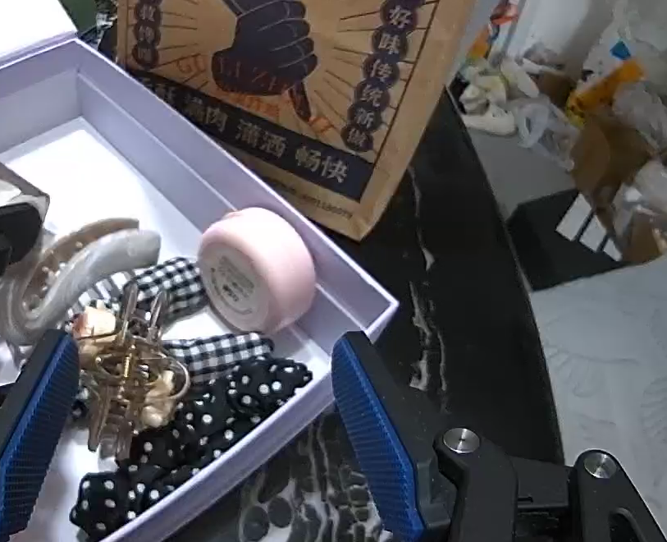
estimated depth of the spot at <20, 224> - 12.1 cm
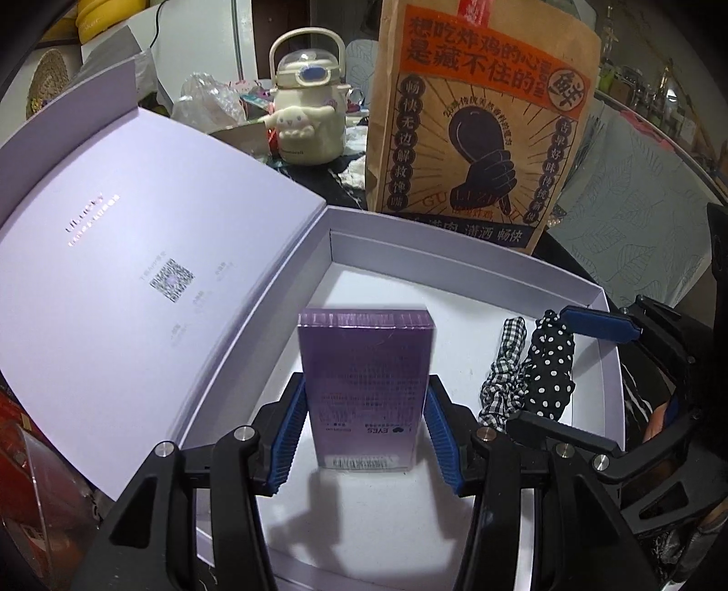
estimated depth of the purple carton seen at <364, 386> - 10.8 cm
